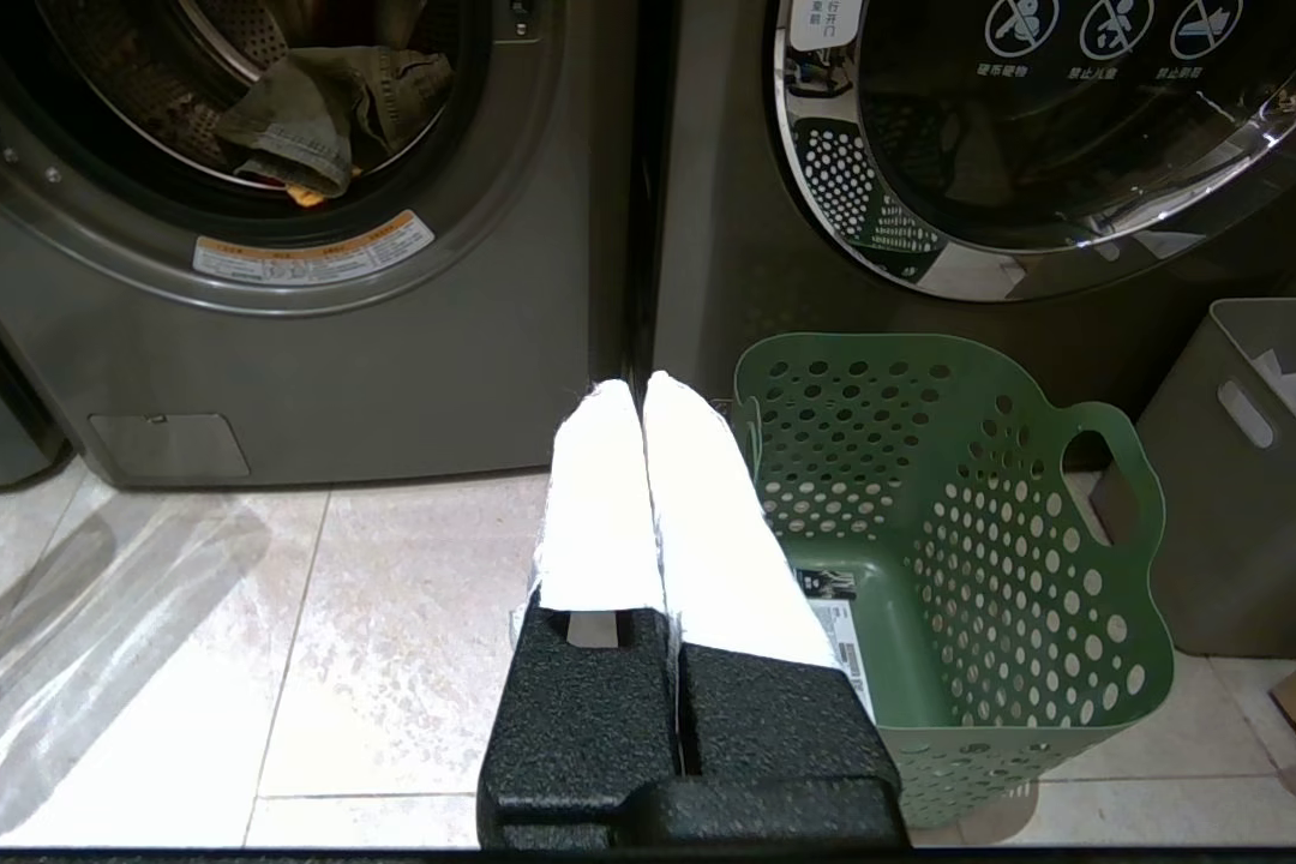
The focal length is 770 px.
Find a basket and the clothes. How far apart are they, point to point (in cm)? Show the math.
Basket: pixel (957, 540), depth ≈ 78.5 cm
Clothes: pixel (321, 107), depth ≈ 77.1 cm
Gap in the image plane ≈ 78.1 cm
Depth gap = 78.5 - 77.1 = 1.4 cm
Straight-line distance = √(gap in the image plane² + depth gap²) = √(78.1² + 1.4²) = 78.1 cm
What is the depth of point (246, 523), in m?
0.97
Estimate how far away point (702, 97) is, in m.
0.65
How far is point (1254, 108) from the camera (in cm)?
64.1
